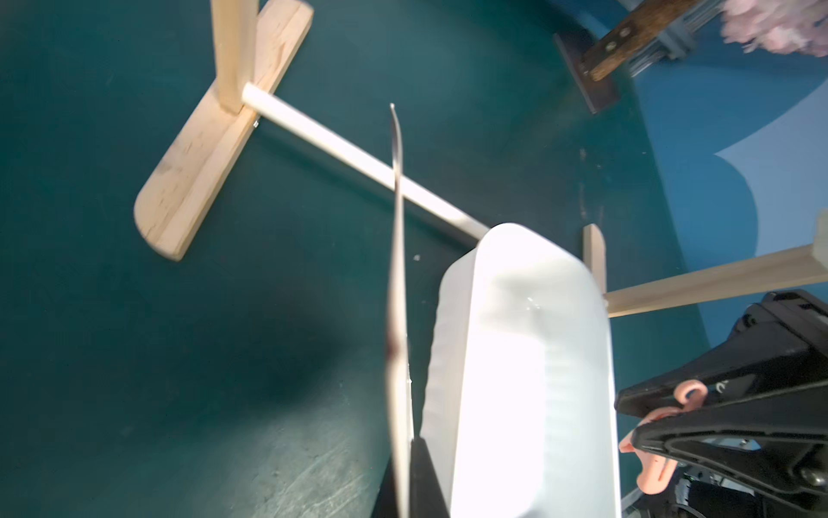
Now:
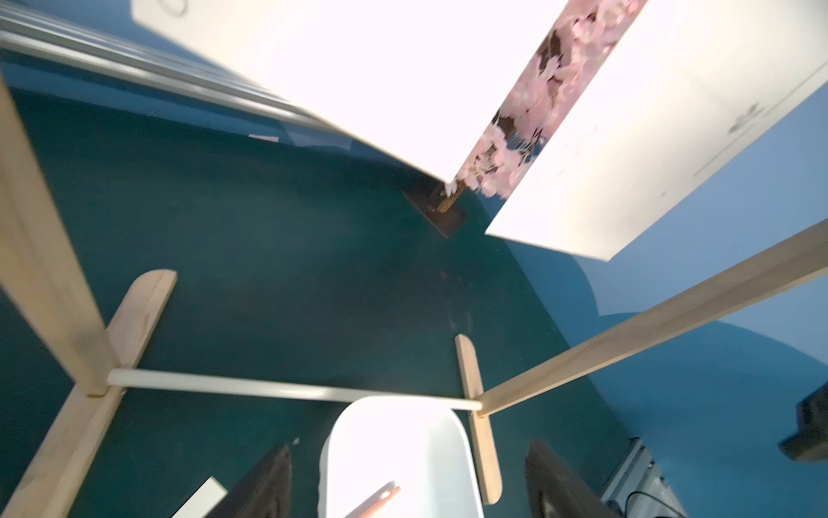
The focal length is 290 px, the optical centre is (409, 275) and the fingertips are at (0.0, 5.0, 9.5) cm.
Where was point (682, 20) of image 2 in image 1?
out of view
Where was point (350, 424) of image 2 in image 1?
[494, 245]
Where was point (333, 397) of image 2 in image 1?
[464, 226]
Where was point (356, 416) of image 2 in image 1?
[499, 239]
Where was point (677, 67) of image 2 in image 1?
out of view
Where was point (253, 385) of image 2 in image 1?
[389, 172]
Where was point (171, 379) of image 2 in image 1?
[307, 125]
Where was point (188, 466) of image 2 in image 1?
[314, 232]
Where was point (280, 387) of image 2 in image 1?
[416, 188]
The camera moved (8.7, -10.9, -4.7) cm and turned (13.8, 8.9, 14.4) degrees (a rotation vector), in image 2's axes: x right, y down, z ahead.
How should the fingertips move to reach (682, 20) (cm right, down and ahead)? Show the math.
Same point in image 1: out of view, so can't triangulate
Estimated depth ≈ 10.2 cm
Right of the camera ≈ 9.6 cm
Down from the camera ≈ -8.4 cm
Offset = (right, down, depth) - fingertips = (9.6, -8.4, 10.2) - (0.0, 5.0, 9.5) = (9.6, -13.4, 0.7) cm
Between the fingers? no
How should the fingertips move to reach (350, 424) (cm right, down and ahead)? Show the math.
Same point in image 1: (494, 245)
Lens distortion: small, but non-square pixels can throw off triangulation
Estimated depth ≈ 28.1 cm
Right of the camera ≈ -5.7 cm
Down from the camera ≈ 13.5 cm
Offset = (right, down, depth) - fingertips = (-5.7, 13.5, 28.1) - (0.0, 5.0, 9.5) = (-5.7, 8.5, 18.6) cm
Between the fingers? no
